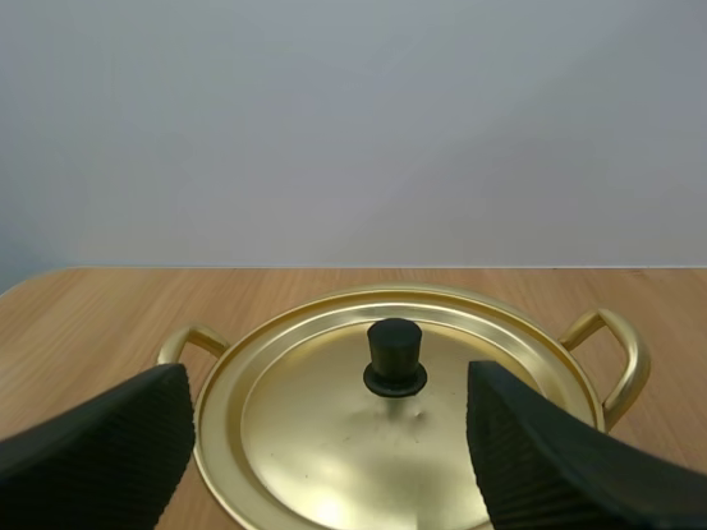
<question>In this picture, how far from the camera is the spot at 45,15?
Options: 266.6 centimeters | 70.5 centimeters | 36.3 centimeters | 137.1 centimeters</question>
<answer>36.3 centimeters</answer>
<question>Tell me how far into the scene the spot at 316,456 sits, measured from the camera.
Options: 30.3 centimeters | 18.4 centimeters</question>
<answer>18.4 centimeters</answer>
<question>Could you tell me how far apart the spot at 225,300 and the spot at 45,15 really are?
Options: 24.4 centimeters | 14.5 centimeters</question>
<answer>24.4 centimeters</answer>
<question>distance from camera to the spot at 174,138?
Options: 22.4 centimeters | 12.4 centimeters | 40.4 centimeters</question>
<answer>40.4 centimeters</answer>
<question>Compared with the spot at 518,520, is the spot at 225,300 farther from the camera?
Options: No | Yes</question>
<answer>Yes</answer>
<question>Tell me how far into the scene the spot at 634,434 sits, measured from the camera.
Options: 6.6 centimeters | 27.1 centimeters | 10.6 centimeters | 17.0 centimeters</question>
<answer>27.1 centimeters</answer>
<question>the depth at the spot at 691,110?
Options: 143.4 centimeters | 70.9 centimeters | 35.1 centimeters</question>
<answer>35.1 centimeters</answer>
